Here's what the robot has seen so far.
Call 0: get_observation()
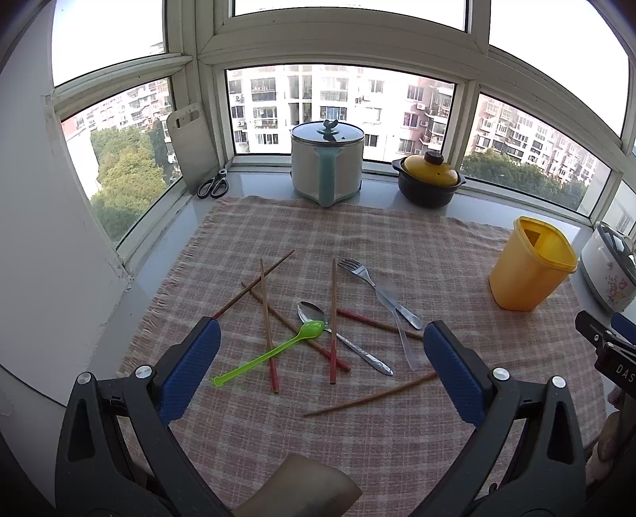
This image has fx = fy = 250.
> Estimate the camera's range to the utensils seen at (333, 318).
approx. 34.3 cm
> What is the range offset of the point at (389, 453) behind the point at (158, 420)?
approx. 16.4 cm
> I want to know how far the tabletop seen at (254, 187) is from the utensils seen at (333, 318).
approx. 42.5 cm
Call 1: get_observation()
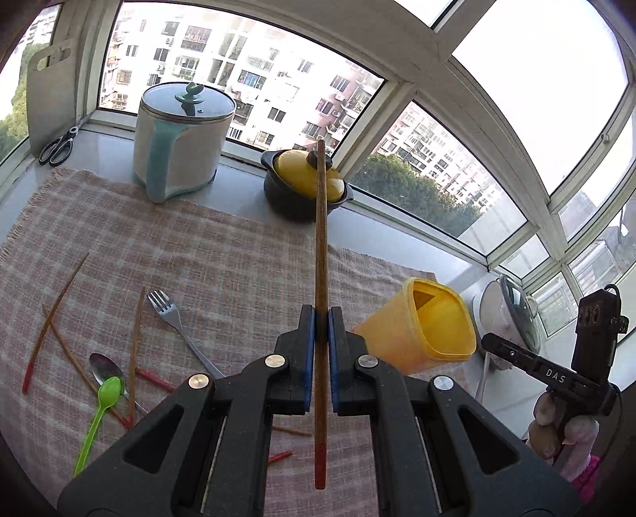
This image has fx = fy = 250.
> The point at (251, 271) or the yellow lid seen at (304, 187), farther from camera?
the yellow lid seen at (304, 187)
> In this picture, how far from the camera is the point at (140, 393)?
approx. 17.7 cm
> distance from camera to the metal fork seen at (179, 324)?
approx. 25.2 cm
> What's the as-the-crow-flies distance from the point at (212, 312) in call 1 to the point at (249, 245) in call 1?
approx. 13.3 cm
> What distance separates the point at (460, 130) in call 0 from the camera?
approx. 52.2 cm
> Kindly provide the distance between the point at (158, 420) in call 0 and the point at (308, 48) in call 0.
approx. 65.6 cm
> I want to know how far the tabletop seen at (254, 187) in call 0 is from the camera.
approx. 61.6 cm
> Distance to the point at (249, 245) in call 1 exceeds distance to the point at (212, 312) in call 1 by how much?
approx. 9.7 cm
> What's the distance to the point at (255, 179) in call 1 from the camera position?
approx. 50.1 cm
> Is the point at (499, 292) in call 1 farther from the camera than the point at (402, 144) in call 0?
no
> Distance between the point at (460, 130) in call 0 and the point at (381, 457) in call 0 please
approx. 72.2 cm
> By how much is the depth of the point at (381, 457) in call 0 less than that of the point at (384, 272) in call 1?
31.4 cm
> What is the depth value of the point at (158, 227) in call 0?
approx. 48.8 cm
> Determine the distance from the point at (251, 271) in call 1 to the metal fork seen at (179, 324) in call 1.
approx. 13.8 cm
